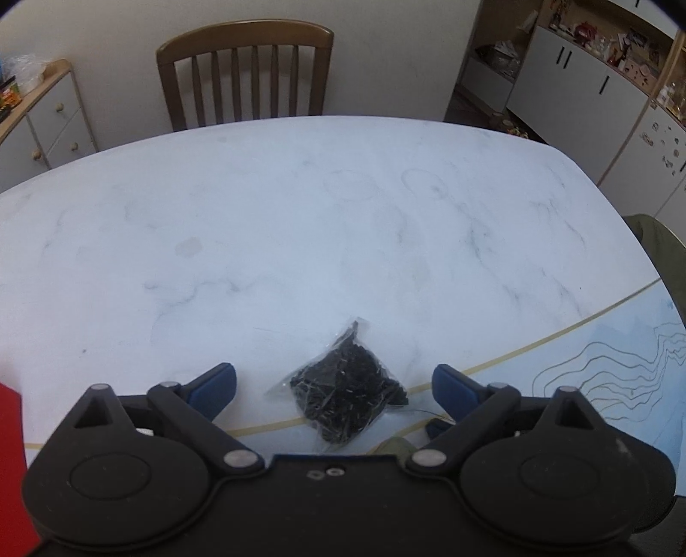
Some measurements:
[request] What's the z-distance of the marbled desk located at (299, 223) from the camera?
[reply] Roughly 0.230 m from the viewpoint.
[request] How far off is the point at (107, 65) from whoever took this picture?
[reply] Depth: 0.542 m.
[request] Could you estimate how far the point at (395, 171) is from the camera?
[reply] Roughly 0.279 m from the viewpoint.
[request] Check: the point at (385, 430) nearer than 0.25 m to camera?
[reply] Yes.
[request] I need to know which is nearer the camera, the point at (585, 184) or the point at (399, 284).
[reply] Pretty sure it's the point at (399, 284).
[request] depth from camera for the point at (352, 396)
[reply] Its depth is about 0.149 m.
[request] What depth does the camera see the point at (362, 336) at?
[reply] Approximately 0.188 m.
